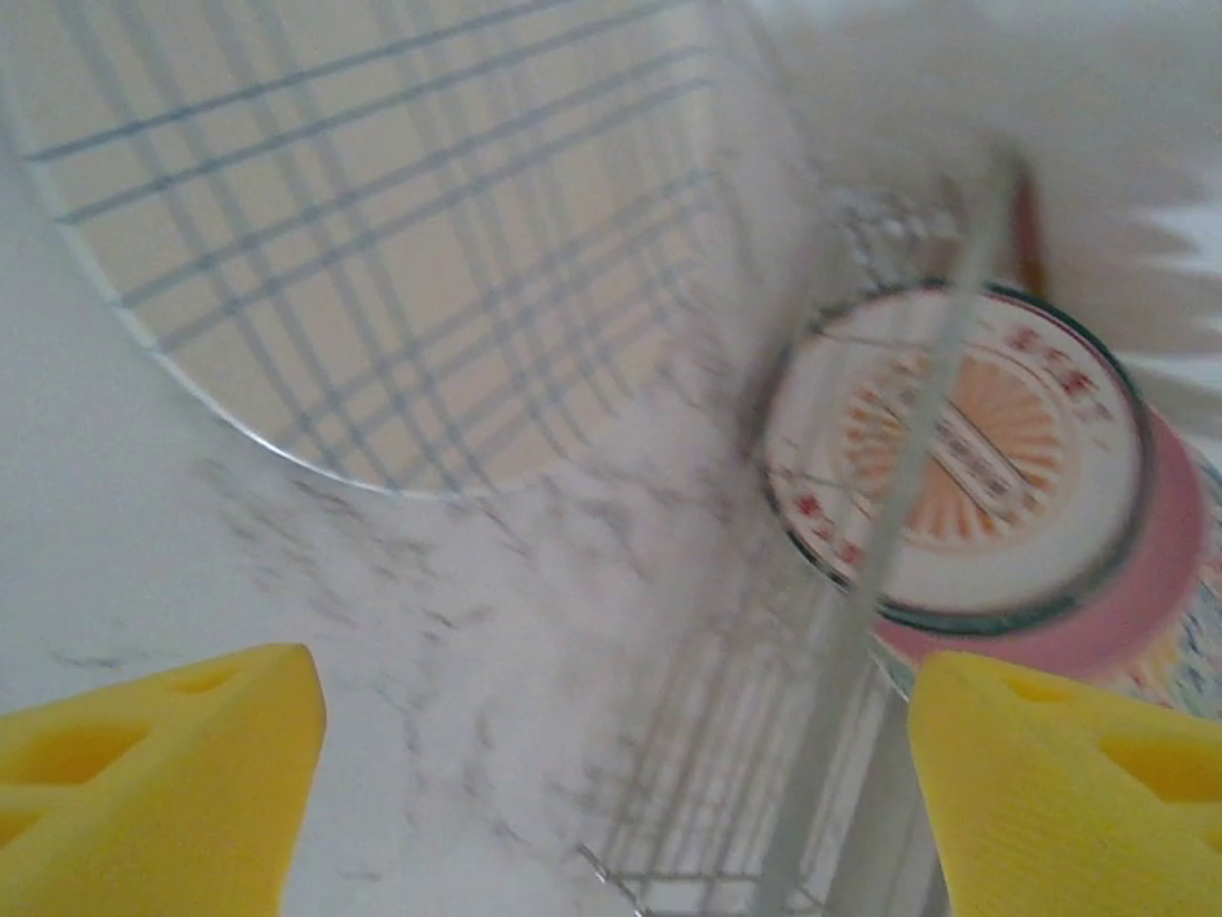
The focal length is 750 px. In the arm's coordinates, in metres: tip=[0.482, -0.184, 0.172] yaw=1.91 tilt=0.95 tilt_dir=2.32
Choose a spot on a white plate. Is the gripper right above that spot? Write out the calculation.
White plate: pixel (388, 224)
Where the gripper would land: (144, 498)
Error right in the picture ≈ 0.076 m
Error up in the picture ≈ 0.073 m
Picture right, in the arm's axes = (cos(yaw), sin(yaw)) = (cos(1.91), sin(1.91)) = (-0.333, 0.943)
Picture up, in the arm's axes = (-sin(yaw), cos(yaw)) = (-0.943, -0.333)
Move = error right × picture right + error up × picture up = 0.076 × (-0.333, 0.943) + 0.073 × (-0.943, -0.333) = (-0.094, 0.047) m
New position = tip + move = (0.482, -0.184) + (-0.094, 0.047) = (0.388, -0.137) m
Length of the move = √((-0.094)² + 0.047²) = 0.105 m
Lined up (within 0.02 m)? 0.105 ≥ 0.02, so no
